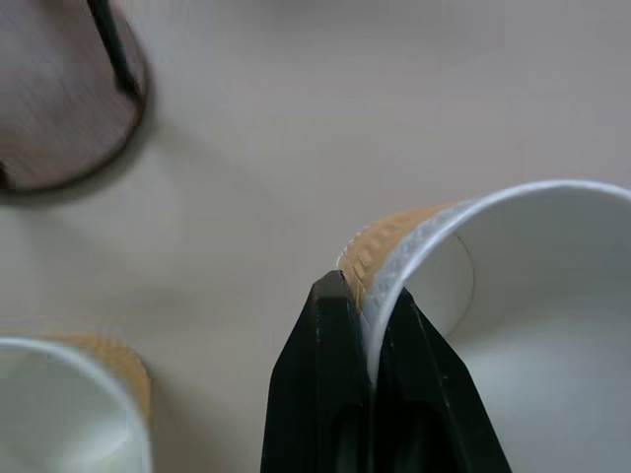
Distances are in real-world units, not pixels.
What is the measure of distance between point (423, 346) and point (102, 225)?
162 mm

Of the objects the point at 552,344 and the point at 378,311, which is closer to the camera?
the point at 378,311

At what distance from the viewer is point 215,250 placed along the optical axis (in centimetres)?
19.1

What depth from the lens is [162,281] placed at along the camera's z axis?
183 mm

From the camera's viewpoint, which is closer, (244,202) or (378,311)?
(378,311)

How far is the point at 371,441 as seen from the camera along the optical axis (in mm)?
62

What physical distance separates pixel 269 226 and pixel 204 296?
47 millimetres

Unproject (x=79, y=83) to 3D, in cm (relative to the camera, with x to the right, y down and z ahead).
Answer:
(-10.3, -6.9, 17.2)

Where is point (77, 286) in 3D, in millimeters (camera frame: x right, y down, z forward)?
(-104, 22, 173)

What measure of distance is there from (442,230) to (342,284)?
2.2cm

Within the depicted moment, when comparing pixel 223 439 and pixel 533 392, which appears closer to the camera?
pixel 533 392

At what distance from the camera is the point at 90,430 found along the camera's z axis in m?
0.168

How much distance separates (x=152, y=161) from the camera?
0.185m

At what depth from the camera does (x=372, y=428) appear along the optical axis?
0.208 feet

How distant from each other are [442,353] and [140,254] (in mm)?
155

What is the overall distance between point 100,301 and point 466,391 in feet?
0.544

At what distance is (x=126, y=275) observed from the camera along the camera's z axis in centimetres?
17.9

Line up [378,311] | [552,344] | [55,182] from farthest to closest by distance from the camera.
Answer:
1. [55,182]
2. [552,344]
3. [378,311]

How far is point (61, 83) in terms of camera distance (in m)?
0.170

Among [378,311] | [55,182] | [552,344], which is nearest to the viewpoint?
[378,311]

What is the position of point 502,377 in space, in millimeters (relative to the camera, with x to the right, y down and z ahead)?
(60, 44, 122)

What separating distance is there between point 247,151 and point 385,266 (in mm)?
144

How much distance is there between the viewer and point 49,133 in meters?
0.168
